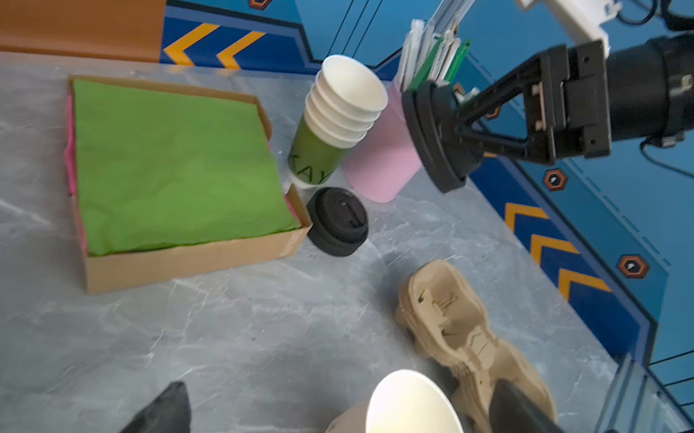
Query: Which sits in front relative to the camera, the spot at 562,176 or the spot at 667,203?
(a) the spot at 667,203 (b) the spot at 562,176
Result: a
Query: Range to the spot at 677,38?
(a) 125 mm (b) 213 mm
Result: b
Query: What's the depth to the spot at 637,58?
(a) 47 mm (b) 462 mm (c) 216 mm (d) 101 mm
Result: c
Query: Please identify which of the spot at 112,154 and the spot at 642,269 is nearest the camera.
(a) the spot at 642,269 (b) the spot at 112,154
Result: b
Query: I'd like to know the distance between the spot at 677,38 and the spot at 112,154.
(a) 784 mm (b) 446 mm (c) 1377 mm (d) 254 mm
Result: b
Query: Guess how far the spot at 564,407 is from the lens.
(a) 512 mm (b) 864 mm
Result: a
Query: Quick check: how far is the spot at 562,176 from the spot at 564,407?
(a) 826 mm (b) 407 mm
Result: b
